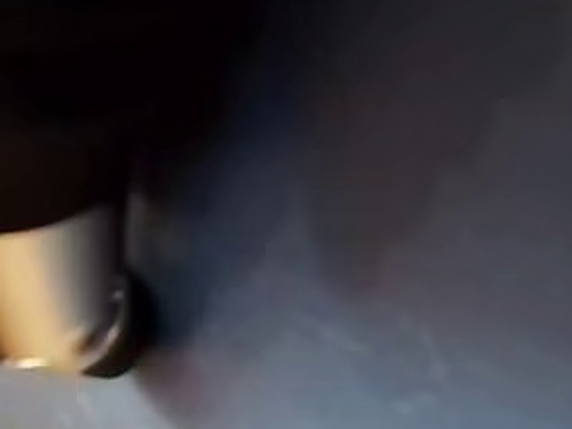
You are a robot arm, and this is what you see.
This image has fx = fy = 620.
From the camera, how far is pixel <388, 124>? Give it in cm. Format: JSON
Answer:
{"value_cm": 7.1}
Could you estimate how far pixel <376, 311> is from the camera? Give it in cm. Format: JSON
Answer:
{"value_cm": 8.1}
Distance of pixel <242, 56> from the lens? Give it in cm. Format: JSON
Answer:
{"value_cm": 8.5}
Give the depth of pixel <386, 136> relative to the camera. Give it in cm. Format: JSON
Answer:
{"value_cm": 7.1}
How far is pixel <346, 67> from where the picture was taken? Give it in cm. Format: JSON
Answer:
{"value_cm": 7.3}
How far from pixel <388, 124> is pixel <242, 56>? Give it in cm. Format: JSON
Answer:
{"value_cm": 2.5}
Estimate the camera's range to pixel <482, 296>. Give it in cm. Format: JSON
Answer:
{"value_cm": 6.8}
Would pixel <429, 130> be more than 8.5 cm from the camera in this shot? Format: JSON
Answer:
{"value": false}
